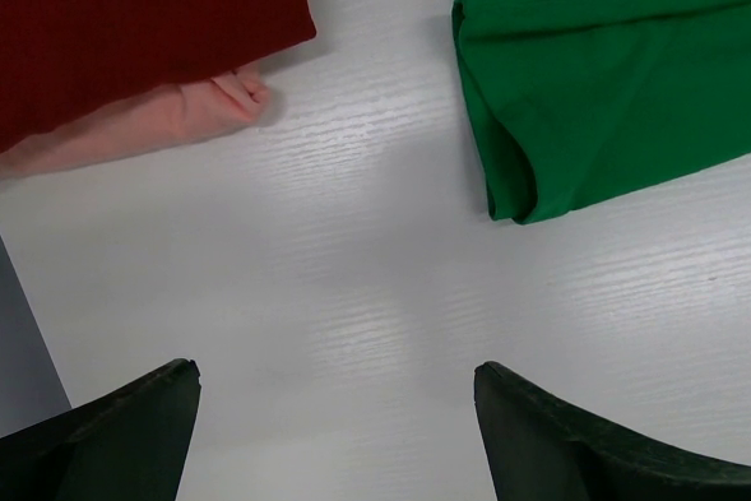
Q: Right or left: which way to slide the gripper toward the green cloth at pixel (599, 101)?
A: Right.
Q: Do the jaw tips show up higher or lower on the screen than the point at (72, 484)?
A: Higher.
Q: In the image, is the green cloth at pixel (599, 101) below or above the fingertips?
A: Above.
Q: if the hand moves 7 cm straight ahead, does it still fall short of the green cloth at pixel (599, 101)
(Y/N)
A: Y.
